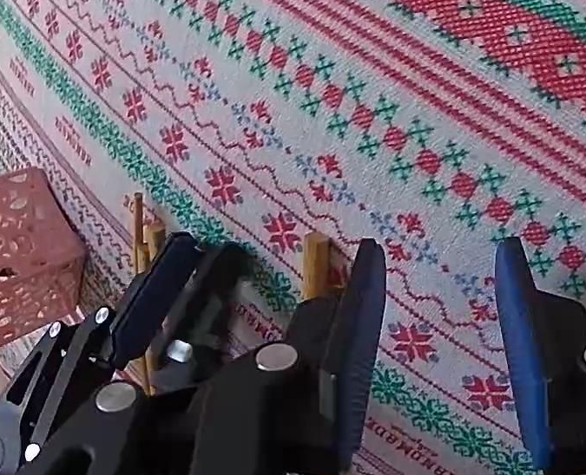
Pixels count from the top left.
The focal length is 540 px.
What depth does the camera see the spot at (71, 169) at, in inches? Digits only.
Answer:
11.1
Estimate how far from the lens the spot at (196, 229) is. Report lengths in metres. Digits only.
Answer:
0.224
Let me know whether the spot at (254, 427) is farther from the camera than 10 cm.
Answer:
No.
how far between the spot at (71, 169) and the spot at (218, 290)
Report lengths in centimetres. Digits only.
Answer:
13.2
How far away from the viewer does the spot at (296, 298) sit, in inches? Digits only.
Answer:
7.8
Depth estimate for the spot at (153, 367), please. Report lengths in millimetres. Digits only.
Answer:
200
